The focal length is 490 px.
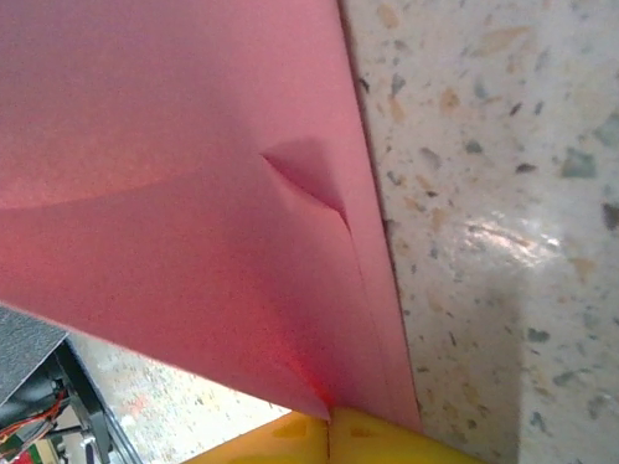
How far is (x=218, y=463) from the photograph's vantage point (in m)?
0.068

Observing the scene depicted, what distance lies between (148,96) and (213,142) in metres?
0.012

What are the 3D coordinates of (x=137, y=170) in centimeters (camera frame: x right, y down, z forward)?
(-2.7, -1.0, 7.7)

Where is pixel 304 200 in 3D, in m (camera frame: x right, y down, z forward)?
(-0.001, -0.005, 0.071)

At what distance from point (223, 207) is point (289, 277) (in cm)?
1.5

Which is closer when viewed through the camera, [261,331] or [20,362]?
[261,331]

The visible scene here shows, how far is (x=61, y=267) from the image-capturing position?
0.078 m

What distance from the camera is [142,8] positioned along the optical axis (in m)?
0.070

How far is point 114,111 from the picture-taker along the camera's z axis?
75 millimetres

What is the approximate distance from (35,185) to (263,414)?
0.076m

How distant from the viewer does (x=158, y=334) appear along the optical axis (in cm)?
8.1

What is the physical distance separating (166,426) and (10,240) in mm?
156

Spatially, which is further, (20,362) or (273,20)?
(20,362)

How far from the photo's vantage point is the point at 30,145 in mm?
77

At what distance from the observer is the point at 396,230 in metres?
0.067

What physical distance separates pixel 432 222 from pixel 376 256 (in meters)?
0.011

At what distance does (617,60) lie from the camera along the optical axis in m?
0.041

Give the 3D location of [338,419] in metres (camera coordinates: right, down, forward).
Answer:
(0.005, 0.032, 0.081)

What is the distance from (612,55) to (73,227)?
7.5 centimetres

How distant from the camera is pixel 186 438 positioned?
0.618 feet
